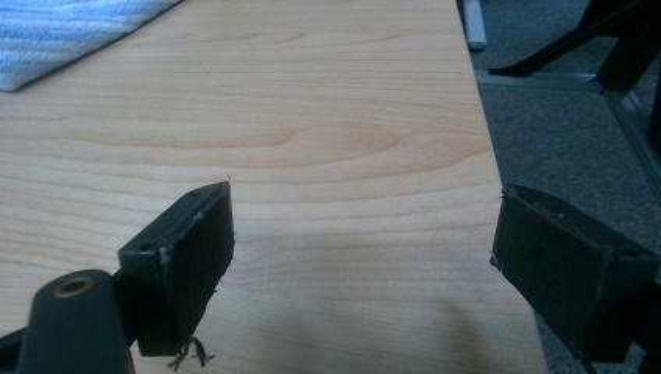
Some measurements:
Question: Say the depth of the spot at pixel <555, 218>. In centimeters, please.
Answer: 7.2

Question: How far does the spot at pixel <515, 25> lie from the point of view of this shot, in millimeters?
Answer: 1259

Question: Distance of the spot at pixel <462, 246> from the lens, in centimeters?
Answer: 13.0

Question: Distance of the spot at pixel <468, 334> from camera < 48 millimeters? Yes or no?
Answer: No

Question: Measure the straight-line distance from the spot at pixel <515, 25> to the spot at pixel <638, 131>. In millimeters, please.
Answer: 559

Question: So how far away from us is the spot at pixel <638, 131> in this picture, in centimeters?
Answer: 99.1

